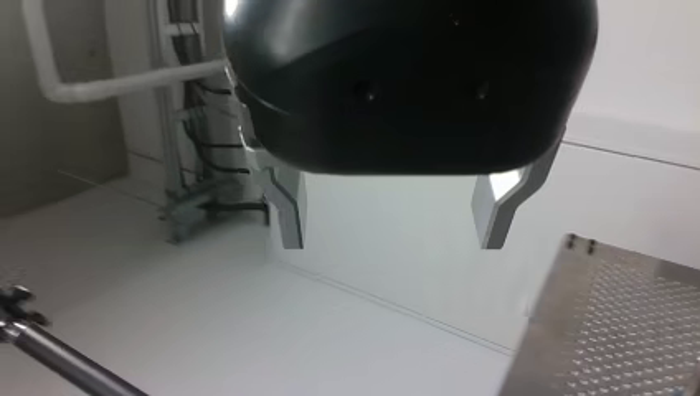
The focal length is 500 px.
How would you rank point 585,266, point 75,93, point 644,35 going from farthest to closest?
point 75,93, point 644,35, point 585,266

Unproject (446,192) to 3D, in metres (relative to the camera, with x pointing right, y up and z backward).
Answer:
(0.259, 0.062, -1.430)

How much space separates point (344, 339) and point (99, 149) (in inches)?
62.56

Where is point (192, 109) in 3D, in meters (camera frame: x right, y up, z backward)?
(-0.614, 0.391, -1.889)

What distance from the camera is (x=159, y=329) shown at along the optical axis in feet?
5.063

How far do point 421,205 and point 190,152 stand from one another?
3.472 feet

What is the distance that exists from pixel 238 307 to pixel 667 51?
1428 millimetres

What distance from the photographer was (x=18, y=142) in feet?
6.745

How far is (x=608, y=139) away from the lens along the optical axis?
1.231m

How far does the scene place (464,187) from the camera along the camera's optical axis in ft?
4.580

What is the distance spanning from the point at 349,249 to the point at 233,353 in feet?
1.633

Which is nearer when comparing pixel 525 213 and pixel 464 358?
pixel 525 213

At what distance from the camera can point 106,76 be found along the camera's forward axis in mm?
2236

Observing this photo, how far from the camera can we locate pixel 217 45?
190.1cm

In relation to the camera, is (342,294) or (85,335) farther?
(342,294)

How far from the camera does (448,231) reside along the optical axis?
58.11 inches

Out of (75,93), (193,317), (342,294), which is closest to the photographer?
(75,93)

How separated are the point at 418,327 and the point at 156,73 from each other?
1163mm

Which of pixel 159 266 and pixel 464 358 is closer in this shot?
pixel 464 358

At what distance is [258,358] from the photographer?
1457 millimetres

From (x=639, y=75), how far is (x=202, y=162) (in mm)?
1572

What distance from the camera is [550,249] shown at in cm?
133.9

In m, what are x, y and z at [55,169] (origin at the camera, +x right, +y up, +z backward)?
(-1.322, 0.197, -2.216)
